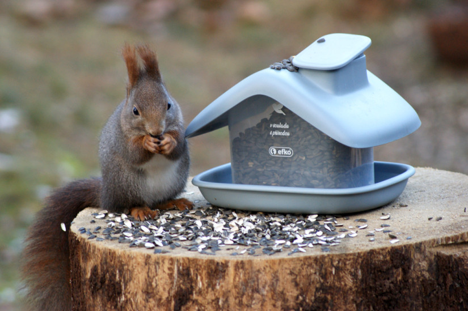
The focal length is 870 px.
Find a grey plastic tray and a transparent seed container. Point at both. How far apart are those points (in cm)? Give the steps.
Grey plastic tray: at (304, 197), depth ≈ 81.4 cm
Transparent seed container: at (290, 150), depth ≈ 84.2 cm
Difference in the image plane ≈ 4.5 cm
Depth difference = 84.2 − 81.4 = 2.8 cm
Total distance = √(difference in the image plane² + depth difference²) = √(4.5² + 2.8²) = 5.3 cm
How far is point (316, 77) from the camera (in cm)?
81.7
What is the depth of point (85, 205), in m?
0.92
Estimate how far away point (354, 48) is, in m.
0.84
